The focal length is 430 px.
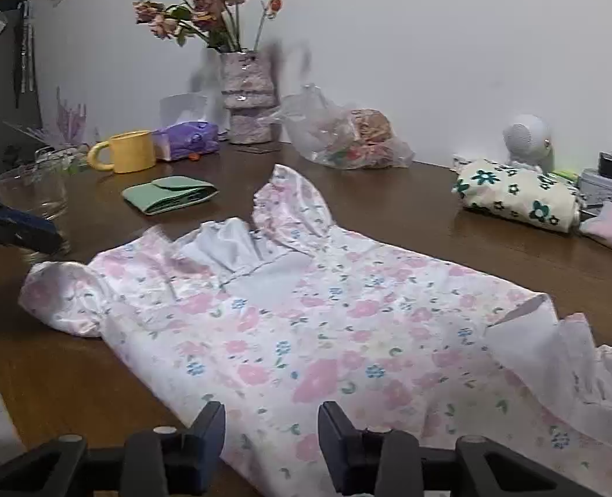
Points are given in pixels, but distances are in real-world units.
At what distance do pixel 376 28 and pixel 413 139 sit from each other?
0.251 metres

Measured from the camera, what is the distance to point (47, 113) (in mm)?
2490

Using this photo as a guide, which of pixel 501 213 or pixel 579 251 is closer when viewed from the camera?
pixel 579 251

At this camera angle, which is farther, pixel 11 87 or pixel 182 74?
pixel 11 87

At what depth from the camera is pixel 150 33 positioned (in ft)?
4.687

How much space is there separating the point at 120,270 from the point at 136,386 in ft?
0.383

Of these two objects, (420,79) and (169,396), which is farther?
(420,79)

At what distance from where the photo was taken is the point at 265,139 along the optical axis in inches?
42.45

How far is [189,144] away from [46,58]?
227.1 centimetres

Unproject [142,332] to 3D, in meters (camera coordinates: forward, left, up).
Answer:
(0.274, 0.109, -0.055)

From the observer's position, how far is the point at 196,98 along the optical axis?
3.128 ft

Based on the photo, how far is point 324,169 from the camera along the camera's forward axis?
76.9 centimetres

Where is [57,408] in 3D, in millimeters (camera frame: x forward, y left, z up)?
(229, 157, -97)

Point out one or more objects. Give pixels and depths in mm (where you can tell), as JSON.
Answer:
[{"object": "pink floral dress", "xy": [330, 344]}, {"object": "brown wooden table", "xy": [399, 186], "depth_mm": 665}]

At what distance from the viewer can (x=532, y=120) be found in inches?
24.83

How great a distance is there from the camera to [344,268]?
0.363 m

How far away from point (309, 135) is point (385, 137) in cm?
14.3

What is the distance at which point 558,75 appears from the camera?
2.007ft
